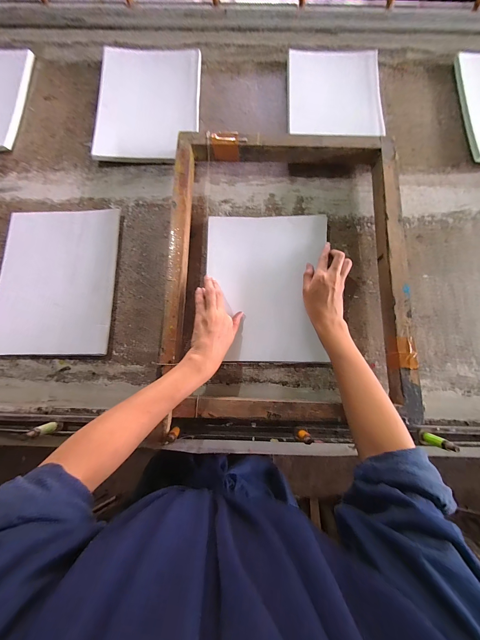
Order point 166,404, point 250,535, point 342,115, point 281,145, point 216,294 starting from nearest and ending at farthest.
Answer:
point 250,535
point 166,404
point 216,294
point 281,145
point 342,115

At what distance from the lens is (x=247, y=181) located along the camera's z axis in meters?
0.51

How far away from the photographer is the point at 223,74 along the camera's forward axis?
1.841 feet

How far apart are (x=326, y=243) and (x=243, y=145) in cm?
23.9

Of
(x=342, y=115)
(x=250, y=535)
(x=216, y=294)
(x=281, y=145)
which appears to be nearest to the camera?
(x=250, y=535)

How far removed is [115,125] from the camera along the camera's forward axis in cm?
51.2

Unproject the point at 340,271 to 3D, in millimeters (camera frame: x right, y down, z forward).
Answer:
(166, -80, 418)

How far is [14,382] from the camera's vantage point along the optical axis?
0.43m

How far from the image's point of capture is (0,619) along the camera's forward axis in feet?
0.51

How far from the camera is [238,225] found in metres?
0.47

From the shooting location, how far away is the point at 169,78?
1.766 feet

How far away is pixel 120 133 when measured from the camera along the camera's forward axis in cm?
51.1

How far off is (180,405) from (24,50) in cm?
86.1

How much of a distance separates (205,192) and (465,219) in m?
0.50

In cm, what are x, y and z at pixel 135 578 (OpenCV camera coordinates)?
(-6.8, 16.9, 16.5)

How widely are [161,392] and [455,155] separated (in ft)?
2.35

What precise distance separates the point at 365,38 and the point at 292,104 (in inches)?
10.34

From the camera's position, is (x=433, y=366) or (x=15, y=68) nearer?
(x=433, y=366)

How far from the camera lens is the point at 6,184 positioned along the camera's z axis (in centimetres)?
51.0

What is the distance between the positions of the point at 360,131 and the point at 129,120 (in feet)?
1.57

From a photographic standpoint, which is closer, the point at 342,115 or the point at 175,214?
the point at 175,214

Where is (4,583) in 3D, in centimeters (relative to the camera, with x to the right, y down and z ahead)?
(-16.0, 17.9, 17.2)

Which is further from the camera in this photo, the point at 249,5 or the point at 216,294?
the point at 249,5
